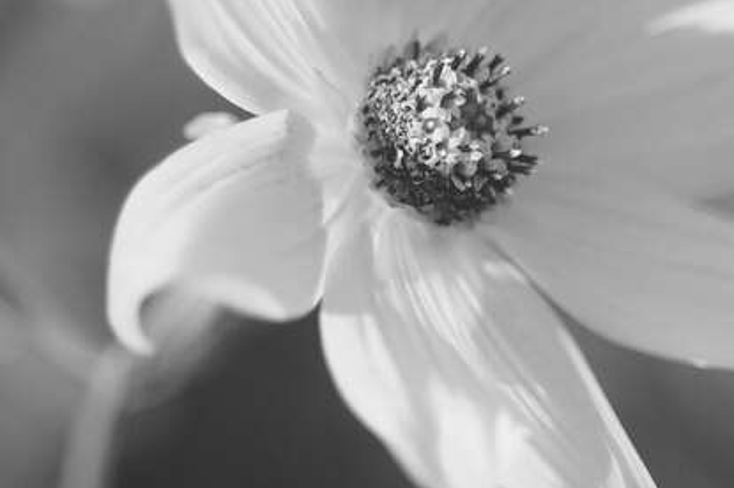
Input: Guess how far the spot at (126, 292) is from the lens.
Output: roughly 4.4 inches
Input: Quick one: depth of the flower petal at pixel (690, 276)?
Output: roughly 5.5 inches
Input: Now find how far the disc floret at pixel (444, 131) is from the flower petal at pixel (690, 276).
Output: roughly 0.8 inches
Input: How far does the camera sit from the disc floret?
Output: roughly 5.7 inches
Input: Is the spot at (533, 50) more than 12 inches from where the picture was taken?
Output: nope
Input: Please compare the spot at (140, 53) and the spot at (680, 234) and say which is nearer to the camera.
Output: the spot at (680, 234)
Input: What's the spatial distance between the spot at (533, 50) and the spot at (680, 234)?
Output: roughly 0.6 inches
